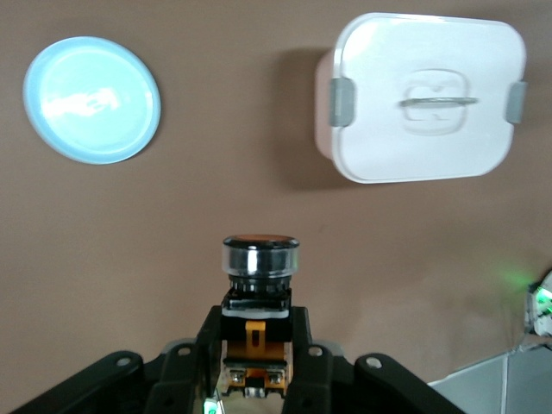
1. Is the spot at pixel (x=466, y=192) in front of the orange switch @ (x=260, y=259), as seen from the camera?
No
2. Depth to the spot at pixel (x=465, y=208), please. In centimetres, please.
Depth: 76.7 cm.
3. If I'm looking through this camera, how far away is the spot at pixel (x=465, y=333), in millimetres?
The spot at pixel (x=465, y=333) sits about 874 mm away.
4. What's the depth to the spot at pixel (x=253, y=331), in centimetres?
Estimated at 14.1 cm.
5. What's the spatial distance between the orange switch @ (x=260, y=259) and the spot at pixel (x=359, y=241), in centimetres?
Straight line: 60.0 cm.
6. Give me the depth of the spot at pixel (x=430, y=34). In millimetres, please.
Estimated at 481 mm.
